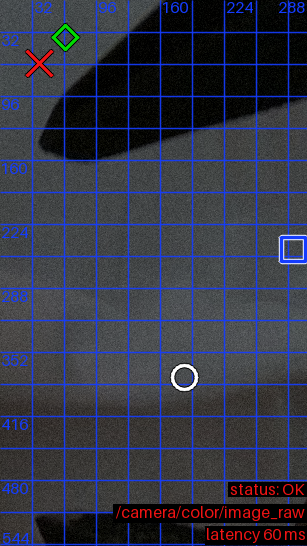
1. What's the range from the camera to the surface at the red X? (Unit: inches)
6.4 inches
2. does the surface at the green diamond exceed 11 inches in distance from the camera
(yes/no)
no
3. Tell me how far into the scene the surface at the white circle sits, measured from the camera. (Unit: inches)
6.7 inches
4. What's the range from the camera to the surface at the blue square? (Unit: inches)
10.3 inches
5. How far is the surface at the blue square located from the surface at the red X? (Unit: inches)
5.2 inches
